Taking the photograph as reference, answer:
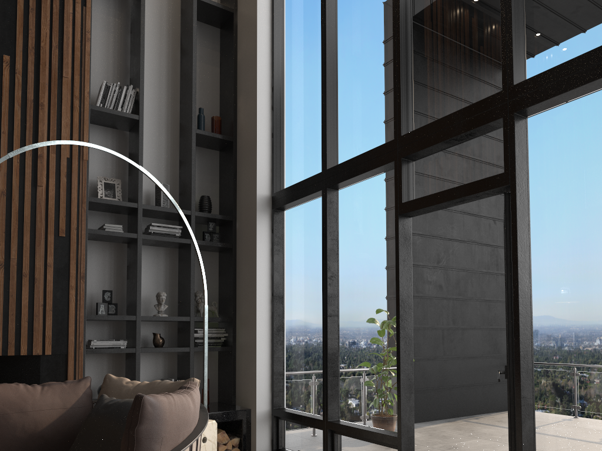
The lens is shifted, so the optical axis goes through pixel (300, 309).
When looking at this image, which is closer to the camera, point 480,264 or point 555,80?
point 555,80

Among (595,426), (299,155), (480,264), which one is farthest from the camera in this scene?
(480,264)

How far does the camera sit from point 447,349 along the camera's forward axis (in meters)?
7.13

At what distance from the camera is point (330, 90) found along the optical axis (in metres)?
4.29

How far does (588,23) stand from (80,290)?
3864 millimetres

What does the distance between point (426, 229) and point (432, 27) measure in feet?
12.3

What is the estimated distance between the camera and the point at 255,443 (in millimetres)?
4776

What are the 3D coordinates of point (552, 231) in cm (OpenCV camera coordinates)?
(133, -41, 271)

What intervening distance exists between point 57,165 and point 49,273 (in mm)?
895

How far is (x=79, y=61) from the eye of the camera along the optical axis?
4.29m

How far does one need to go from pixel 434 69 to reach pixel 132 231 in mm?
2948

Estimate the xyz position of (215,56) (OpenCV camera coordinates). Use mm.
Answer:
(-922, -2731, 5546)

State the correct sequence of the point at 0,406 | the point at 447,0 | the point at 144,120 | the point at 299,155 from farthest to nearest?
the point at 144,120
the point at 299,155
the point at 447,0
the point at 0,406

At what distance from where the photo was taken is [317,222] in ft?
14.8

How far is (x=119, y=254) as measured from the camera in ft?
16.0

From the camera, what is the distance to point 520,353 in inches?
108

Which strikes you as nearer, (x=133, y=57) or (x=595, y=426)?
(x=595, y=426)

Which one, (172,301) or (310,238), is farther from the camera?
(172,301)

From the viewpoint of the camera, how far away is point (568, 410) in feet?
8.58

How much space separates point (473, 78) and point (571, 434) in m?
2.15

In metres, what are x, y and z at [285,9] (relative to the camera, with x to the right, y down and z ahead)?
(-0.15, -2.95, 5.05)

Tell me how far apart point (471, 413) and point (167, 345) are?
4521mm

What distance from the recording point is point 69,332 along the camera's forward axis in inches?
164
